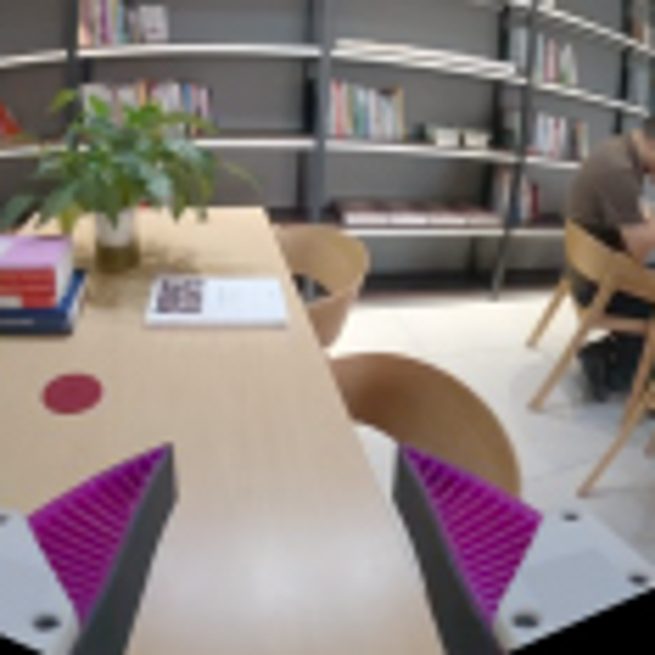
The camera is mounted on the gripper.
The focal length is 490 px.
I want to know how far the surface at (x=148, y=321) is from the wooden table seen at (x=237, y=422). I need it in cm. 27.6
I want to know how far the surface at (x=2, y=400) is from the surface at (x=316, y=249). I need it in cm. 93.3
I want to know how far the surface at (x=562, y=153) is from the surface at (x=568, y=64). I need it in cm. 53.9
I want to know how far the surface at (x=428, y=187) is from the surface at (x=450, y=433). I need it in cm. 212.2
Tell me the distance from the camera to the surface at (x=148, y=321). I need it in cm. 77.7
